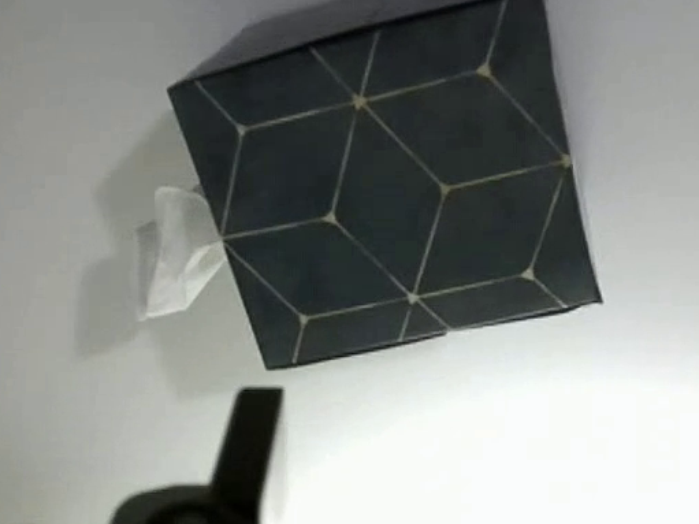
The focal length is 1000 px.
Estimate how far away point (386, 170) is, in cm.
34.4
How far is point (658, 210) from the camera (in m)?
0.455
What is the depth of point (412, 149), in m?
0.340
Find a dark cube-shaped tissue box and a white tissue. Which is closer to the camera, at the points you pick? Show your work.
Dark cube-shaped tissue box: pixel (394, 181), depth ≈ 34.6 cm
White tissue: pixel (179, 255), depth ≈ 49.4 cm
Compare the depths: 34.6 < 49.4
Closer: dark cube-shaped tissue box
